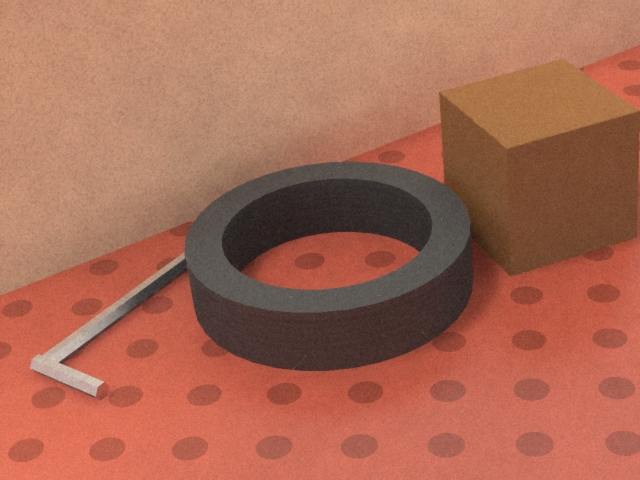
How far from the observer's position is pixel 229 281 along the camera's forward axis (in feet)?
1.529

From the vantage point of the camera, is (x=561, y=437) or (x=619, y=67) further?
(x=619, y=67)

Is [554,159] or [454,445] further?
[554,159]

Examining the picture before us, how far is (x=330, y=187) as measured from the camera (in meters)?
0.523

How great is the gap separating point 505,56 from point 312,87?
0.102m

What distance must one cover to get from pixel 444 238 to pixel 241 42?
120mm

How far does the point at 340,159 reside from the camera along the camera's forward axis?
1.908ft

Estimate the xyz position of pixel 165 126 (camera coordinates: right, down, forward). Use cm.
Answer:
(-6.0, -4.4, 52.7)

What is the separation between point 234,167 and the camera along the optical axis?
55.3 centimetres

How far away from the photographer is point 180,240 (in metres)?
0.540

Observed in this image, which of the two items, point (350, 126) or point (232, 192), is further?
point (350, 126)

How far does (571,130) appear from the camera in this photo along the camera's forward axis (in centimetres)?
47.4

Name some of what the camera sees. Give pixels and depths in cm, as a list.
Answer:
- block [542,164]: 47.6 cm

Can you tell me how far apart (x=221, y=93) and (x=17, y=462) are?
0.174 metres

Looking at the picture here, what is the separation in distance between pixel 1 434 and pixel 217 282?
8.7 cm

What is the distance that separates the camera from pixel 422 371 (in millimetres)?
452

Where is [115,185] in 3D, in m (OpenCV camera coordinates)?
(-0.079, -0.021, 0.526)

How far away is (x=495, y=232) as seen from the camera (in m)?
0.496
